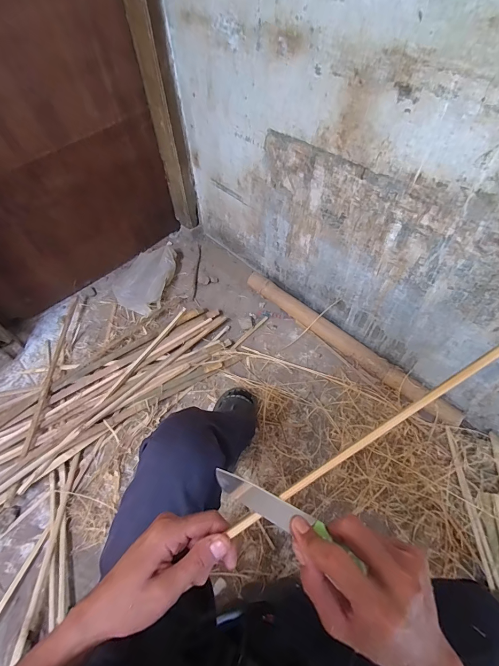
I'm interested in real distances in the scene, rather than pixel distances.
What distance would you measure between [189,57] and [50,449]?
1.242m

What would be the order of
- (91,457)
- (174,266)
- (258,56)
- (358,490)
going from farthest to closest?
(174,266), (91,457), (358,490), (258,56)

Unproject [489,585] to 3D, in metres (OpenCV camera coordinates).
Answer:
(0.571, 0.600, 0.782)

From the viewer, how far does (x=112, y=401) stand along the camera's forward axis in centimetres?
106.9

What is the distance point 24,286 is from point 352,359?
1235 millimetres

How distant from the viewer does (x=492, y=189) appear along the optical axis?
0.611m

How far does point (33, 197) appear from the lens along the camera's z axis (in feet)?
3.412

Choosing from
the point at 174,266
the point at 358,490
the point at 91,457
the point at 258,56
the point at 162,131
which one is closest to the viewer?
the point at 258,56

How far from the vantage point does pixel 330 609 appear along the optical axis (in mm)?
259

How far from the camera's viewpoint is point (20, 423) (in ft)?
3.541

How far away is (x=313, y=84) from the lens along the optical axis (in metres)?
0.734

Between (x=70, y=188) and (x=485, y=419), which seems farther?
(x=70, y=188)

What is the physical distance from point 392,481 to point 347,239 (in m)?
0.695

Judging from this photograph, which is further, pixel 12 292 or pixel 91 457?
pixel 12 292

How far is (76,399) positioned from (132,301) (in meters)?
0.416

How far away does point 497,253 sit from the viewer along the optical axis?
670mm

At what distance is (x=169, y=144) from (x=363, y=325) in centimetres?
95.1

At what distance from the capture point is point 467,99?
0.558 m

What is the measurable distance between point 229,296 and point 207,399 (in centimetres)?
44.7

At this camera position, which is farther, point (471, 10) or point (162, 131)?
point (162, 131)

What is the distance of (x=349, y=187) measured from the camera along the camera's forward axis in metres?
0.832

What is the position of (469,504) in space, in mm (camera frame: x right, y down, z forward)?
(584, 454, 872)

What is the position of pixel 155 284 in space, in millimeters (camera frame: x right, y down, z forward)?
(-381, -197, 1328)
